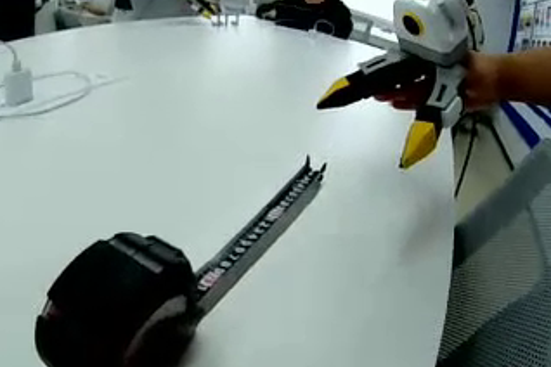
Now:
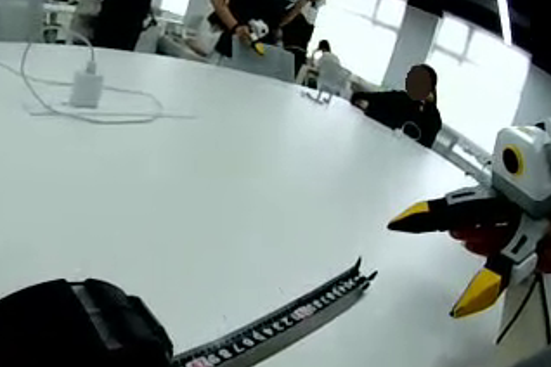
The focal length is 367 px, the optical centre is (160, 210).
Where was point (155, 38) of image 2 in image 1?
[51, 13]
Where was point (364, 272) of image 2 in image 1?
[315, 167]
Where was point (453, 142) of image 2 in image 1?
[369, 26]
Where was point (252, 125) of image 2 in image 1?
[174, 69]
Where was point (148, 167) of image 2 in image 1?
[99, 137]
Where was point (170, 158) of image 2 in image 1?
[115, 123]
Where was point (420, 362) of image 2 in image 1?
[388, 228]
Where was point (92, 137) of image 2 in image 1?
[40, 128]
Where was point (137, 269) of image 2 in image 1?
[128, 224]
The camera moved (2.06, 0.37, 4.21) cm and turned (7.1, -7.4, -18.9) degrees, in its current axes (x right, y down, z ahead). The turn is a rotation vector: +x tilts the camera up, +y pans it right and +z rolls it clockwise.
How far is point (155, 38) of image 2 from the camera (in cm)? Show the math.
In image 1: (51, 13)
Lens distortion: too large to triangulate
Depth: about 304.5 cm
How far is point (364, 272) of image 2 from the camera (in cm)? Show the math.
In image 1: (315, 167)
Lens distortion: too large to triangulate
Depth: about 33.8 cm
